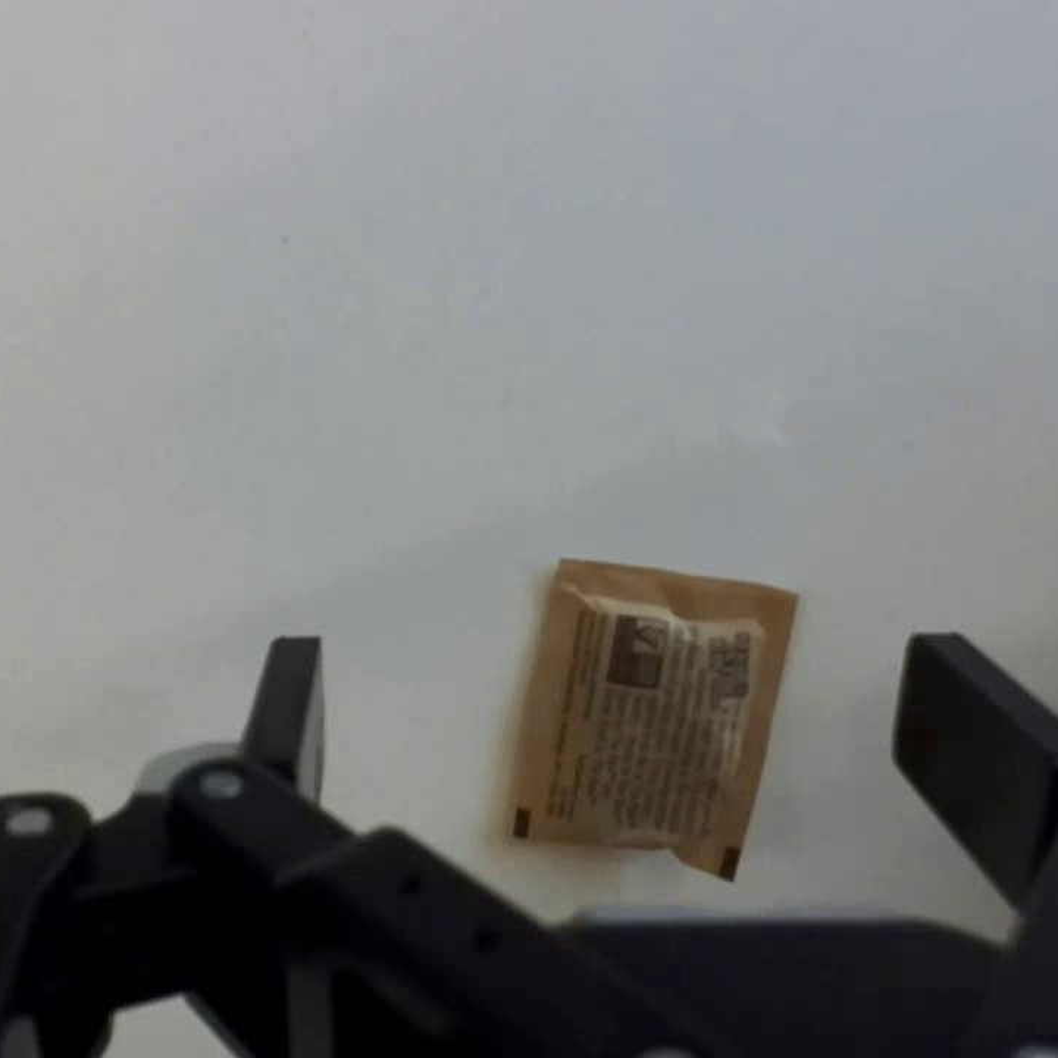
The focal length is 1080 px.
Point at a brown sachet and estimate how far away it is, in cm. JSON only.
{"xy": [653, 688], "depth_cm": 22.6}
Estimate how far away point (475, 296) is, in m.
0.208
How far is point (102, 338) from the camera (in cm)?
20.9
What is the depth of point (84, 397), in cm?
21.2
